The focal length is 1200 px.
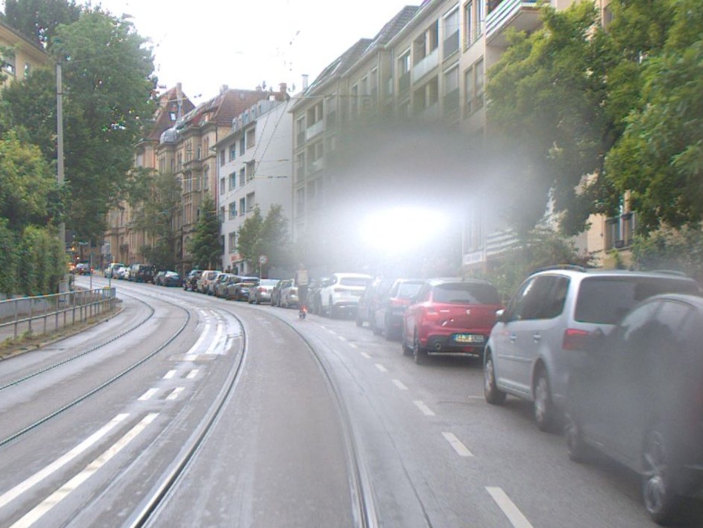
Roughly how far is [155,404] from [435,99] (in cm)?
5447

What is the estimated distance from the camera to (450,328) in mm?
20895

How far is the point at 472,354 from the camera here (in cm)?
2098

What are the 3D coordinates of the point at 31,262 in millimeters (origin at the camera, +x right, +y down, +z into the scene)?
(-11339, -50, 41868)

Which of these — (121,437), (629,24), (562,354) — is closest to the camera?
(121,437)

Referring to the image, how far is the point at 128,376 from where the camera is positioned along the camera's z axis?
18.1 meters

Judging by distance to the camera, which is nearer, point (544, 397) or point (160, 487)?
point (160, 487)

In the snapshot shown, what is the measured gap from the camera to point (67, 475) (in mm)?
9080

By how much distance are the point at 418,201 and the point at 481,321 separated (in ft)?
146

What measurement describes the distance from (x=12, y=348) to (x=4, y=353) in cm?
165

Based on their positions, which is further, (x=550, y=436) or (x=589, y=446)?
(x=550, y=436)

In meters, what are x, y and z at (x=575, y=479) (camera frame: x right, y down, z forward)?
(1.74, 1.59, 9.39)

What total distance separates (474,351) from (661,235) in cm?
883

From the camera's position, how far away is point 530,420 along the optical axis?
43.8ft

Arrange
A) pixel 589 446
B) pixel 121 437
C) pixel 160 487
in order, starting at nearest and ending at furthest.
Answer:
pixel 160 487, pixel 589 446, pixel 121 437

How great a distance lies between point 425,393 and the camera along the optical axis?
1580cm

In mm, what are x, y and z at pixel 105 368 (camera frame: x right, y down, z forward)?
(-4108, 1670, 19809)

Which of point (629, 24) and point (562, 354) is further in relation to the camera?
point (629, 24)

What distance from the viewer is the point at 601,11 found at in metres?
21.2

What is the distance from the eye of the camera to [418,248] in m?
58.5

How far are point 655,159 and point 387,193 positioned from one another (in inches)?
1890

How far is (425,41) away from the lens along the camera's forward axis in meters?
69.4

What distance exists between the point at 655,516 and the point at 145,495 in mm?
3430
